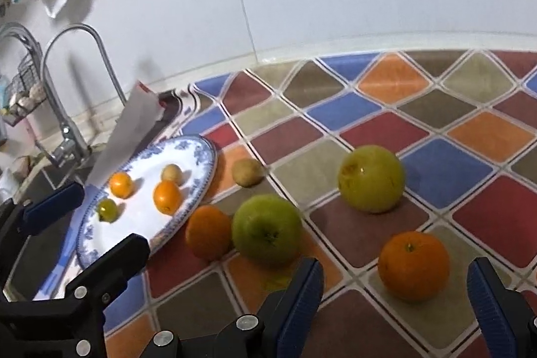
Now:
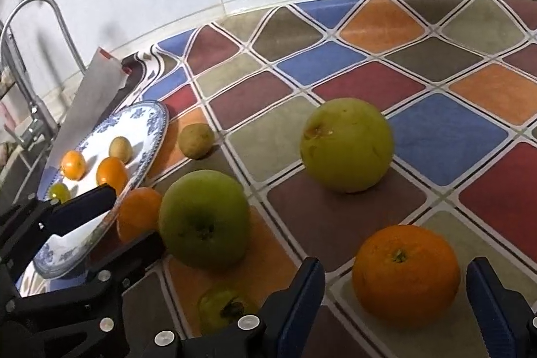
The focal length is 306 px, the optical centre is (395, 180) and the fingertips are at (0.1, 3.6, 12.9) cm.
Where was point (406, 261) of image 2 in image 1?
[414, 251]
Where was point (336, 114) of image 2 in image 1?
[365, 157]
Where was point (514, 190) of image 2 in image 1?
[495, 211]
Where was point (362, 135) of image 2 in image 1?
[383, 172]
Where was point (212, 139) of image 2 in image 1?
[259, 171]
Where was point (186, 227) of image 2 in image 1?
[257, 233]
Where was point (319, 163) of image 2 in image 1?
[353, 191]
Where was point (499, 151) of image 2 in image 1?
[484, 182]
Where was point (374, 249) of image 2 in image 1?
[393, 244]
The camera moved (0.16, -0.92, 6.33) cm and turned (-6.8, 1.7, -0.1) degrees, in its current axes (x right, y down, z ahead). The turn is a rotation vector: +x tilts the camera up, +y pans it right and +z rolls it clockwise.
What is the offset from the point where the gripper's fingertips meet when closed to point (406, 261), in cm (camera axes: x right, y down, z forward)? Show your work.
In image 1: (414, 251)
Lens distortion: small
With the camera's turn undone = (414, 251) rotated by (6.8, -1.7, 0.1) degrees = (405, 214)
Parallax in y = 214 − 261 = -47 px
Pixels from centre = 214 − 180 = 34 px
Depth = (focal length × move down − pixels from centre × move ahead) ÷ parallax = (306 × (-0.92) − 34 × 6.33) ÷ (-47) = (-281.52 − 215.22) ÷ (-47) = -496.74 ÷ (-47) = 10.6 cm
Right of the camera = (x − centre x) × depth ÷ focal length = (406 − 395) × 10.6 ÷ 306 = 0.4 cm
Down from the camera = (y − centre y) × depth ÷ focal length = (261 − 180) × 10.6 ÷ 306 = 2.8 cm
Offset = (right, down, depth) − fingertips = (0.4, 2.8, 10.6) − (0.1, 3.6, 12.9) = (0.3, -0.8, -2.3) cm
Between the fingers? maybe
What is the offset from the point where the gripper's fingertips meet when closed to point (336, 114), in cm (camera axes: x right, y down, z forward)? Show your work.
In image 1: (365, 157)
Lens distortion: too large to triangulate
Depth ≈ 14.0 cm
Right of the camera = (x − centre x) × depth ÷ focal length = (336 − 395) × 14.0 ÷ 306 = -2.7 cm
Down from the camera = (y − centre y) × depth ÷ focal length = (114 − 180) × 14.0 ÷ 306 = -3.0 cm
Offset = (right, down, depth) − fingertips = (-2.7, -3.0, 14.0) − (0.1, 3.6, 12.9) = (-2.8, -6.6, 1.1) cm
Between the fingers? no
